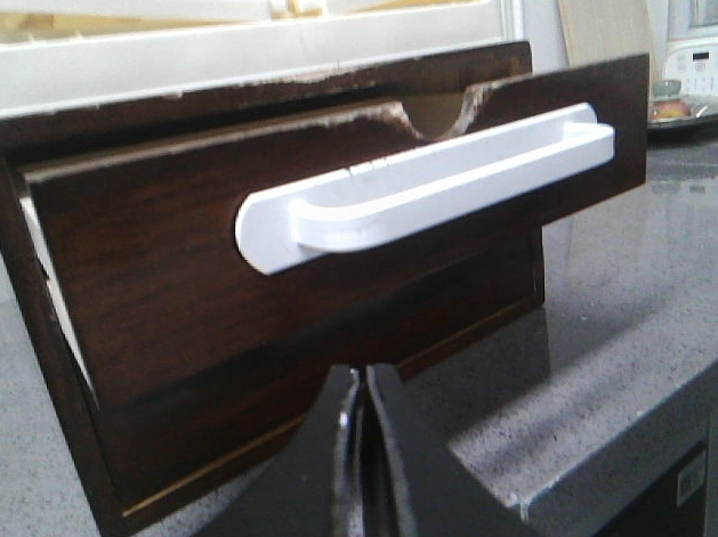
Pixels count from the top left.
The spot at pixel (218,489): more than 60 cm from the lens or not? (yes/no) Answer: no
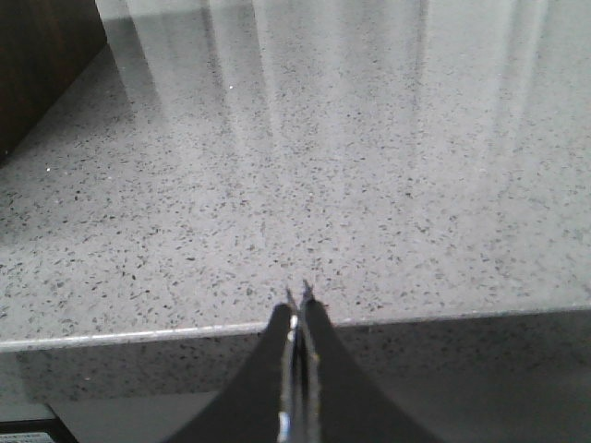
The spot at pixel (37,79): more than 10 cm from the lens or not? (yes/no) Answer: yes
